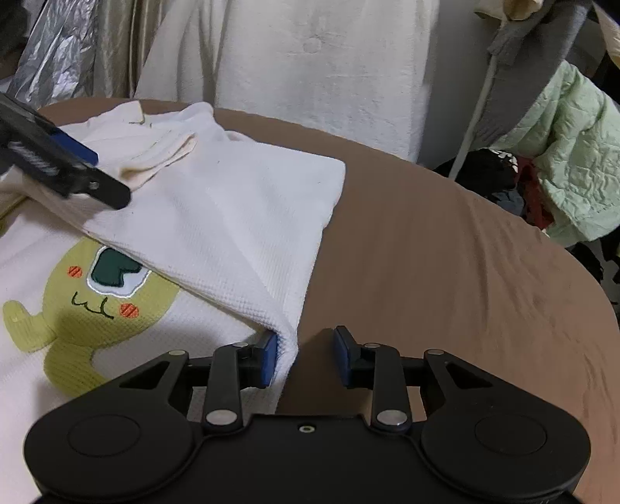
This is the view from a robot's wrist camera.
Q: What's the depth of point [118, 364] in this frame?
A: 115 millimeters
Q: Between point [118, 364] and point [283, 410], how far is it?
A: 83 millimeters
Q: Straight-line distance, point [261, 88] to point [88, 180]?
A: 519 millimeters
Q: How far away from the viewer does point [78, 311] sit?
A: 124 millimeters
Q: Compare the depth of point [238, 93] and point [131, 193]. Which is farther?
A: point [238, 93]
